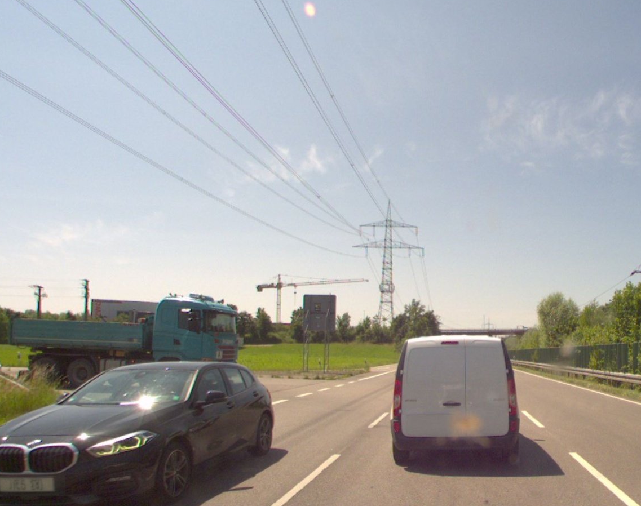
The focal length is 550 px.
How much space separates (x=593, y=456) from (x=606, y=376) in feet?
54.2

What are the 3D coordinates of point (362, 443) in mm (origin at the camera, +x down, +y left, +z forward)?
(3129, -680, 8906)

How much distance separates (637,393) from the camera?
53.2ft

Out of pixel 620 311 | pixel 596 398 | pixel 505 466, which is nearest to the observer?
pixel 505 466

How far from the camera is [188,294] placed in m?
21.5

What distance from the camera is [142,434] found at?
6.55m

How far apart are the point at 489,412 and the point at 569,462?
1.38 meters

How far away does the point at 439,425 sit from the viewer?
673 centimetres

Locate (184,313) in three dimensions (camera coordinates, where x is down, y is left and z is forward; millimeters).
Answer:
(2248, 4576, 20969)

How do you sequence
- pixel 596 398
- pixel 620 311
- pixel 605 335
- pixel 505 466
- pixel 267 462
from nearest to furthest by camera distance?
1. pixel 505 466
2. pixel 267 462
3. pixel 596 398
4. pixel 620 311
5. pixel 605 335

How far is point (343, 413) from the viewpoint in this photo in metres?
13.5

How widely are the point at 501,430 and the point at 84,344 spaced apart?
1831 centimetres

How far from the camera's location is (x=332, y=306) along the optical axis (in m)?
39.3

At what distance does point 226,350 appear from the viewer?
835 inches

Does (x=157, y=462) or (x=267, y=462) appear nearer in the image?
(x=157, y=462)

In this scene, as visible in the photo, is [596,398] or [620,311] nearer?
[596,398]

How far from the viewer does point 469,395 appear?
6.72 meters

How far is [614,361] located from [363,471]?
1849 cm

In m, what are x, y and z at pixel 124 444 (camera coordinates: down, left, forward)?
(2.14, 2.13, 6.56)

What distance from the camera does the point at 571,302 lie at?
1973 inches

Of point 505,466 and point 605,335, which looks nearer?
point 505,466

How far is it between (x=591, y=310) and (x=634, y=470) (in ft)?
126

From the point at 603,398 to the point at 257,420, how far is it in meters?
12.8
